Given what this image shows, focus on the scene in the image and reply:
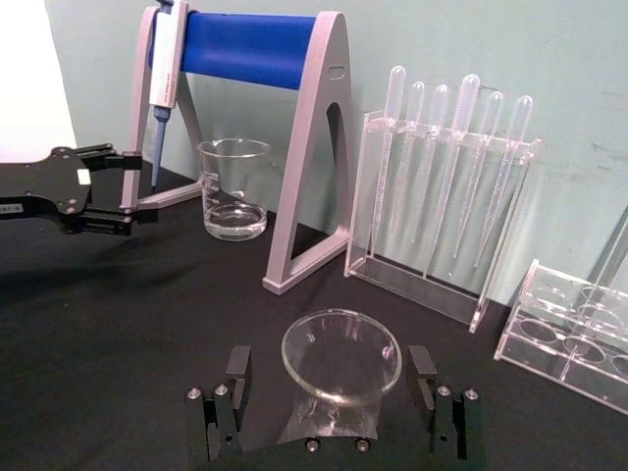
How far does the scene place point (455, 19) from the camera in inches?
14.42

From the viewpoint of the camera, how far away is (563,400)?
0.314 meters

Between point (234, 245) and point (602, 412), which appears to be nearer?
point (602, 412)

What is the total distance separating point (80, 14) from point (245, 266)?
685 mm

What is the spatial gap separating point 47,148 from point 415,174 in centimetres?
93.0

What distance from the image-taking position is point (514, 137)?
1.066 feet

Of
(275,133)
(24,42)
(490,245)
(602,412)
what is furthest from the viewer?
(24,42)

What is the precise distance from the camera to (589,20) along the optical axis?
30.8 centimetres

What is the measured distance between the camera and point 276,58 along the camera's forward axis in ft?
1.275

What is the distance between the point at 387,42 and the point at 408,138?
10.8 cm

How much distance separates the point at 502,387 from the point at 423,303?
4.45 inches

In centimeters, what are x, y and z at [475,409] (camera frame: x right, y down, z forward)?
(5.6, 6.0, 13.2)

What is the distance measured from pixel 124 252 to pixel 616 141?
519 millimetres

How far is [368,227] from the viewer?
45.9cm

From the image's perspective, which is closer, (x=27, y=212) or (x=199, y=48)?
(x=27, y=212)

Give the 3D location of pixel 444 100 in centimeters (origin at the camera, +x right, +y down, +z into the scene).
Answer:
(11.8, -12.1, 34.4)

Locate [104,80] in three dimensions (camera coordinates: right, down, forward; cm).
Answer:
(-43.2, -32.3, 79.8)

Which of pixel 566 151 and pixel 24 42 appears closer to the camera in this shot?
pixel 566 151

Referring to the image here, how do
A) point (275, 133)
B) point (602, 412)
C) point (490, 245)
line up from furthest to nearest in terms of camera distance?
point (275, 133)
point (490, 245)
point (602, 412)

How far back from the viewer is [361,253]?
0.472 m

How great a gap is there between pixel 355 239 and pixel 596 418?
10.53 inches

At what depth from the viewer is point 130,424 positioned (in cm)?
27.1

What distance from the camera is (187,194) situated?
62.4 centimetres
